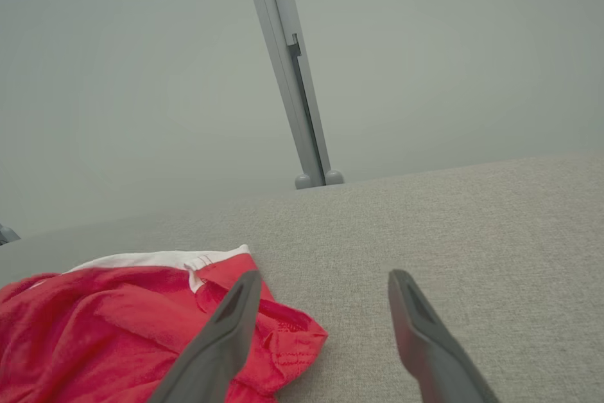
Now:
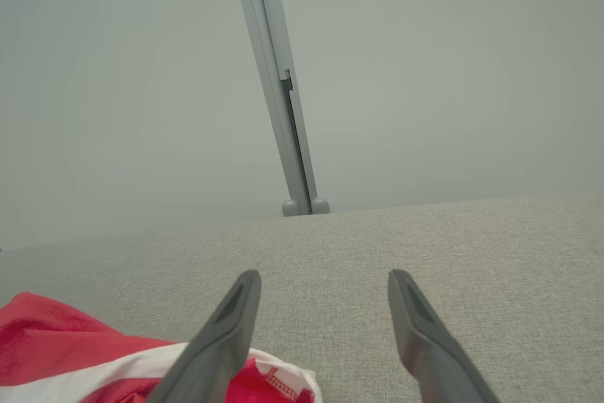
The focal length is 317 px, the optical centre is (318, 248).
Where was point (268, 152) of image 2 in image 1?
[278, 124]
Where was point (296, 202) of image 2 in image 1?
[309, 176]
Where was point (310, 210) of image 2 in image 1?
[324, 182]
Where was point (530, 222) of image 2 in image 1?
[564, 179]
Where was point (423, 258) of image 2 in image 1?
[451, 222]
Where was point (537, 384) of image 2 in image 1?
[584, 346]
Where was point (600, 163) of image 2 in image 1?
out of view
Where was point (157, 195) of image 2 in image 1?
[168, 175]
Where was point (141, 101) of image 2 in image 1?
[145, 77]
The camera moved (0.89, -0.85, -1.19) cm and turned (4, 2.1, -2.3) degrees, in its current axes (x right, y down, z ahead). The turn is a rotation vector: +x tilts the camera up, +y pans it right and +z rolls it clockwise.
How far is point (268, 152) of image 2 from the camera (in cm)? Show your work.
Match in image 1: (278, 124)
Lens distortion: small
Without the rotation = (278, 124) rotated by (-4, -2.1, 2.3) degrees = (272, 147)
Shift in y = 147 - 152 = -5 px, too small to triangulate
Depth ≈ 69.1 cm
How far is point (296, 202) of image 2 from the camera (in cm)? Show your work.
Match in image 1: (309, 176)
Lens distortion: small
Without the rotation = (309, 176) rotated by (-4, -2.1, 2.3) degrees = (300, 198)
Shift in x = 300 - 296 = 4 px, too small to triangulate
Depth ≈ 75.5 cm
